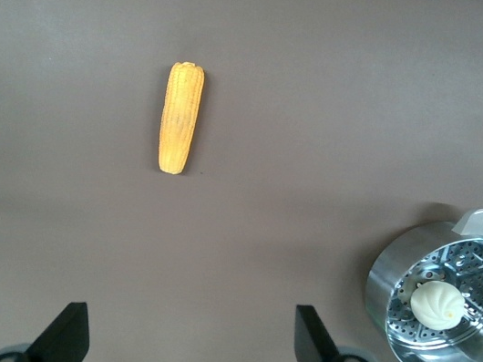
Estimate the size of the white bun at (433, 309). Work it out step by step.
Actual span: about 7.7 cm
Edge pixels: (420, 323), (455, 288)
Span in the image = sqrt((455 - 420)^2 + (323 - 288)^2) = 49 px
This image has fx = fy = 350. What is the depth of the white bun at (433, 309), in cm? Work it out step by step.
Depth = focal length * actual span / span in the image = 350 * 7.7 / 49 = 55.0 cm
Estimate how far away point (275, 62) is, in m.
0.506
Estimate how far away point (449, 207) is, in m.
0.560
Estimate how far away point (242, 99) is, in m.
0.519
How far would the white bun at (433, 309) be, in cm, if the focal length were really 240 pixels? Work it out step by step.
Depth = focal length * actual span / span in the image = 240 * 7.7 / 49 = 37.7 cm
